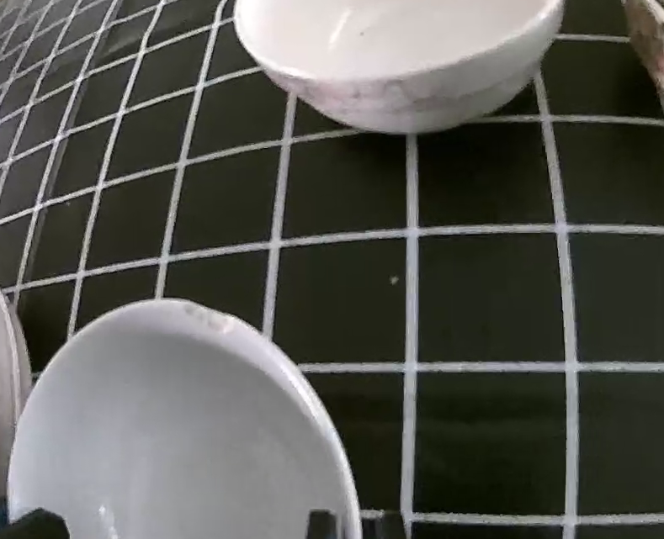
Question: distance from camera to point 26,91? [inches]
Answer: 12.5 in

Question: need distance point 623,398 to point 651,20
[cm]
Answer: 12.3 cm

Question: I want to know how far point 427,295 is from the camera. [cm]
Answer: 16.6 cm

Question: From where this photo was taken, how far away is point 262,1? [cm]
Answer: 17.2 cm

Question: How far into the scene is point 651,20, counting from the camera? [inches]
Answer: 5.1 in

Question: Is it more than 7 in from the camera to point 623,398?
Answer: no

